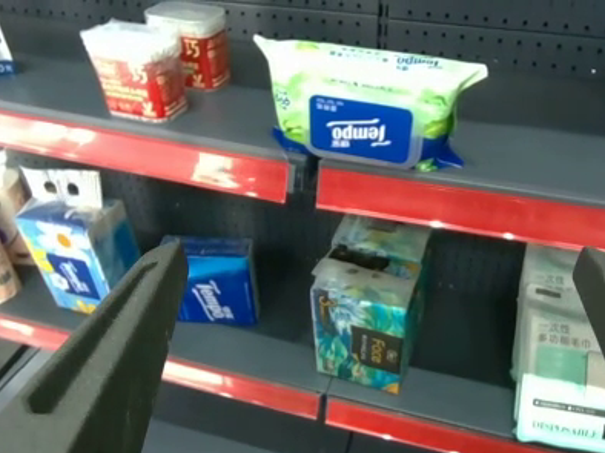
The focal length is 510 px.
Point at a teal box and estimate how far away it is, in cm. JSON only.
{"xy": [79, 238], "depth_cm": 75.7}
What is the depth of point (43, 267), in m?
0.828
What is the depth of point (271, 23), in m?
0.709
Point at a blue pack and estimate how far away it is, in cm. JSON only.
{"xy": [218, 300], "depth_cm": 82.7}
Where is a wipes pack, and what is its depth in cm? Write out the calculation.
Position in the image: (366, 100)
Opposite edges: (357, 160), (371, 49)
Apparent size = √((371 - 357)² + (160 - 49)²) = 112 px
Actual size ≈ 9.6 cm
Depth = focal length × actual size / apparent size = 510 × 9.6 / 112 = 43.7 cm
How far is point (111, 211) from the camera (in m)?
0.791
